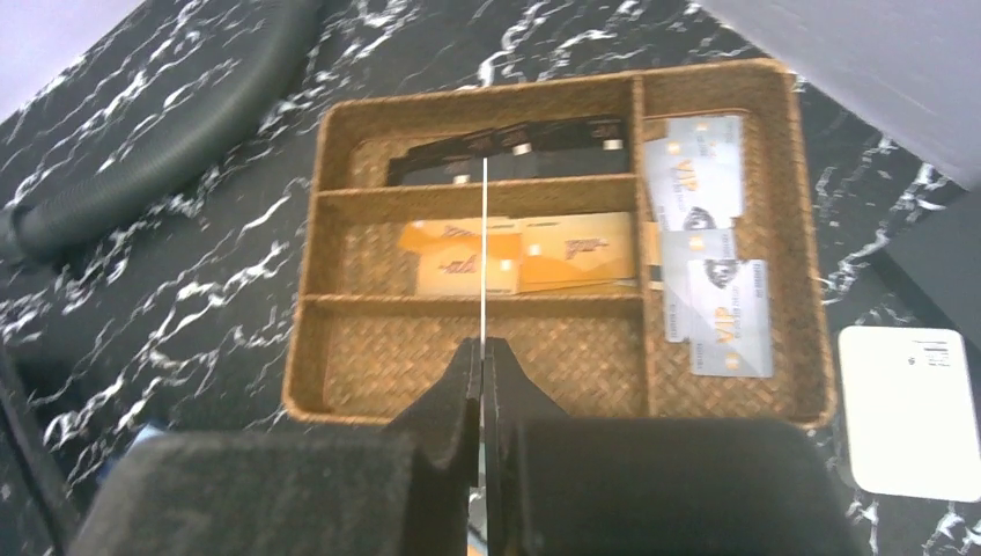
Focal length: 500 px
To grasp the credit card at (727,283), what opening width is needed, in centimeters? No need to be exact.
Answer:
5 cm.
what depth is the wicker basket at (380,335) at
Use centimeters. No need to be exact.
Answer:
41 cm.
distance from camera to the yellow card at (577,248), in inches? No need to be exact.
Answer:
15 in.
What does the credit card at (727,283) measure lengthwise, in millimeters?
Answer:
86 mm.
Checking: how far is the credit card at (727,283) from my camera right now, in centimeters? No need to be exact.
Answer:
37 cm.
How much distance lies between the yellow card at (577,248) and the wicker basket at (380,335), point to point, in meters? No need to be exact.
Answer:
0.18 m.
